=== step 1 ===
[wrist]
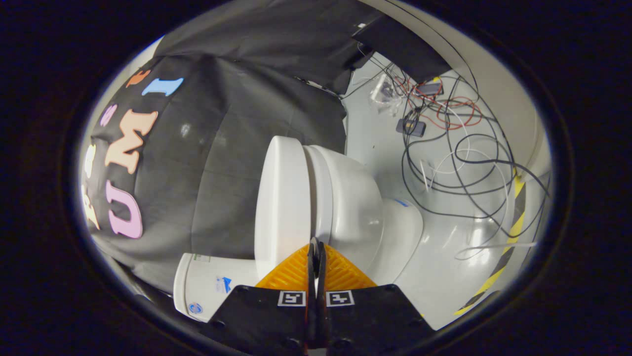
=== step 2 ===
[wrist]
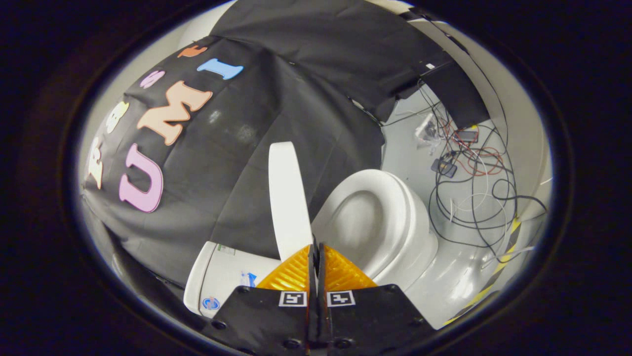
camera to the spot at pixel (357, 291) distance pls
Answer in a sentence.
The spot at pixel (357, 291) has a depth from the camera of 0.065 m.

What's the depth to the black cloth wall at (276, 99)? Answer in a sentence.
The image puts the black cloth wall at (276, 99) at a depth of 0.736 m.

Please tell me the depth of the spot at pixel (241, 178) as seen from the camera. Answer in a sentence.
The spot at pixel (241, 178) sits 0.622 m from the camera.

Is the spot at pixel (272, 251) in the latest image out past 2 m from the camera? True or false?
False

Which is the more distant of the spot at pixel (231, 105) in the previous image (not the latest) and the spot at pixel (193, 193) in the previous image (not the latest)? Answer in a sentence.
Between the spot at pixel (231, 105) in the previous image (not the latest) and the spot at pixel (193, 193) in the previous image (not the latest), the greater distance from the camera belongs to the spot at pixel (231, 105) in the previous image (not the latest).

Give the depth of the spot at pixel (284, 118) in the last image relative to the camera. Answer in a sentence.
Seen from the camera, the spot at pixel (284, 118) in the last image lies at a depth of 0.752 m.

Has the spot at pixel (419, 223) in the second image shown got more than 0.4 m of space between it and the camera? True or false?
False

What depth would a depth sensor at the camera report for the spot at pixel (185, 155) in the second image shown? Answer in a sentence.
The camera is separated from the spot at pixel (185, 155) in the second image shown by 0.491 m.

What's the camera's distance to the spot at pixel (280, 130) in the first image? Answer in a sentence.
The range from the camera to the spot at pixel (280, 130) in the first image is 0.728 m.

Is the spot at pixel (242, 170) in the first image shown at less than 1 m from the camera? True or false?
True

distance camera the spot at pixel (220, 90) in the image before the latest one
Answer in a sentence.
By my estimate, the spot at pixel (220, 90) in the image before the latest one is 0.598 m from the camera.

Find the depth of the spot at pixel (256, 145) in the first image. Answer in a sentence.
The camera sees the spot at pixel (256, 145) in the first image at a depth of 0.675 m.

